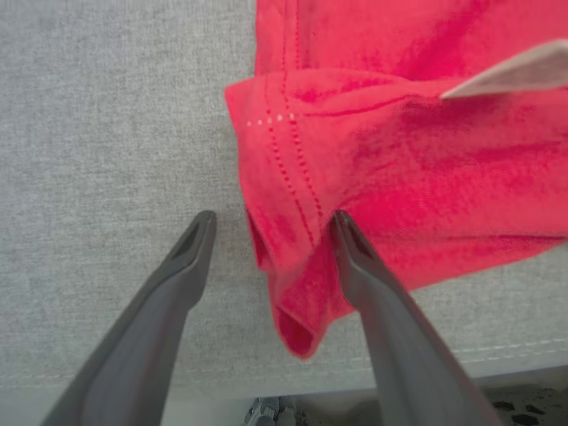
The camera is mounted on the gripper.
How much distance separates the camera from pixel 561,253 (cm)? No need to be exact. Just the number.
11
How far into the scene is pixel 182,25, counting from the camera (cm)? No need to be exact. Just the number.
11
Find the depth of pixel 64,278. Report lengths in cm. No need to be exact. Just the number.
10
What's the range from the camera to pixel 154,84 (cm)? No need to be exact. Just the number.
11
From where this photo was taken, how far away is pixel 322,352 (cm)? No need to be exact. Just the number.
11
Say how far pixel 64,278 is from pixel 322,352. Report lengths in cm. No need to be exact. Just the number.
10
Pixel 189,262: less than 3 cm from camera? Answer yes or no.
no
